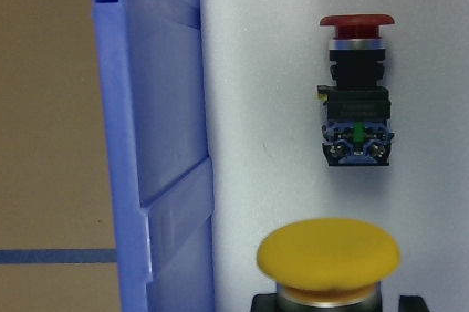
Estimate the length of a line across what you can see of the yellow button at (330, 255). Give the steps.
Real span ≈ 4.1 cm
Endpoints: (258, 255), (399, 255)
Span in the image = 399 - 258 = 141 px
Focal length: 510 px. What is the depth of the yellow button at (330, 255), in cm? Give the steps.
Distance from the camera = focal length × real span / span in the image = 510 × 4.1 / 141 = 14.8 cm
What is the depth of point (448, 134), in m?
0.296
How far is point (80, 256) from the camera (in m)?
0.340
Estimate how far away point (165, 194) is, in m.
0.216
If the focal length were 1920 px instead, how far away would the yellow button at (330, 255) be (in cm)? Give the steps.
Distance from the camera = focal length × real span / span in the image = 1920 × 4.1 / 141 = 55.8 cm
